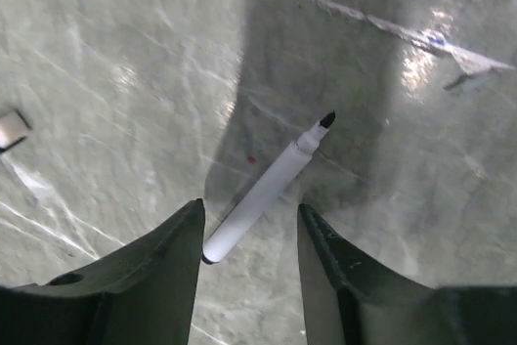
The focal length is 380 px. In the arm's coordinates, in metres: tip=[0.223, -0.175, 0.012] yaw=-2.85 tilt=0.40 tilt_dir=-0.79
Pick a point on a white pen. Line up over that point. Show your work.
White pen: at (297, 154)
Where the gripper would land: (254, 204)
Gap right in the image ≈ 0.017 m
Gap up in the image ≈ 0.025 m
Image right, in the arm's axes = (cos(yaw), sin(yaw)) = (cos(-2.85), sin(-2.85)) = (-0.958, -0.287)
Image up, in the arm's axes = (-sin(yaw), cos(yaw)) = (0.287, -0.958)
Move = gap right · image right + gap up · image up = 0.017 · (-0.958, -0.287) + 0.025 · (0.287, -0.958) = (-0.009, -0.029) m
New position = tip + move = (0.223, -0.175) + (-0.009, -0.029) = (0.214, -0.204) m
Length of the move = √((-0.009)² + (-0.029)²) = 0.030 m
Lined up to begin with (within 0.02 m)? 0.030 ≥ 0.02, so no
